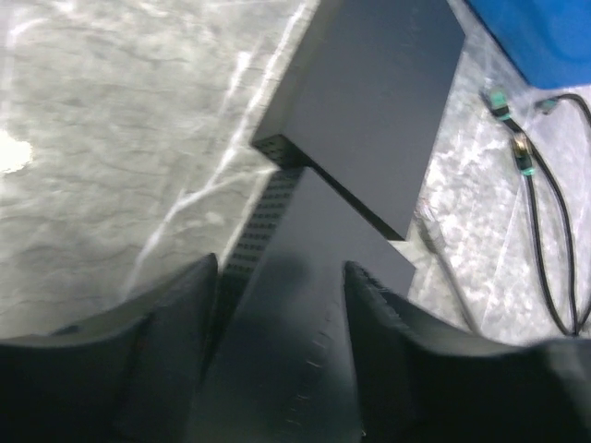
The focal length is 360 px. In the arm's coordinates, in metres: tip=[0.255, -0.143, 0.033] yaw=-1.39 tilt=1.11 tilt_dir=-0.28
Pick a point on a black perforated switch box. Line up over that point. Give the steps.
Black perforated switch box: at (355, 110)
Where the gripper would land: (279, 266)
Gap right in the image: about 0.040 m
Gap up in the image: about 0.074 m
Image right, in the arm's axes = (cos(yaw), sin(yaw)) = (cos(-1.39), sin(-1.39)) = (0.180, -0.984)
Image up, in the arm's axes = (-sin(yaw), cos(yaw)) = (0.984, 0.180)
Move = gap right * image right + gap up * image up = 0.040 * (0.180, -0.984) + 0.074 * (0.984, 0.180) = (0.080, -0.026) m
Target = tip + move = (0.255, -0.143) + (0.080, -0.026) = (0.335, -0.169) m
Length of the move = sqrt(0.080^2 + (-0.026)^2) = 0.084 m
Lined up already (within 0.02 m)? 0.084 >= 0.02, so no
